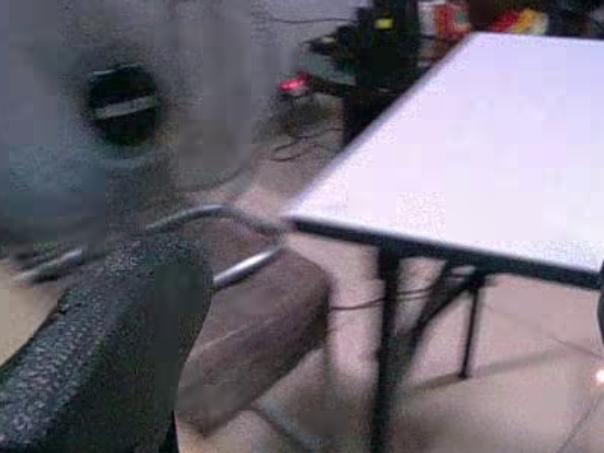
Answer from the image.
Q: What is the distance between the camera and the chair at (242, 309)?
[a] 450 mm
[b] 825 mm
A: b
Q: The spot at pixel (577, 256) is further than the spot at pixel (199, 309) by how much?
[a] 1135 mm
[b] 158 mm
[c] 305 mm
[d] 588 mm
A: c
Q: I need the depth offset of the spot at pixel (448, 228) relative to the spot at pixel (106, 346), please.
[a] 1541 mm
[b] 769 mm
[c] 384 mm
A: c
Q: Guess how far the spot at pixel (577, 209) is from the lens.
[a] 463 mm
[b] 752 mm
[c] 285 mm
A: a
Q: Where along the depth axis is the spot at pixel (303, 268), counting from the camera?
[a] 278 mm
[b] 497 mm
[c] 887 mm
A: c
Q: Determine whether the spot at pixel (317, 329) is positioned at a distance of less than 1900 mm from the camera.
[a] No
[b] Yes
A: b
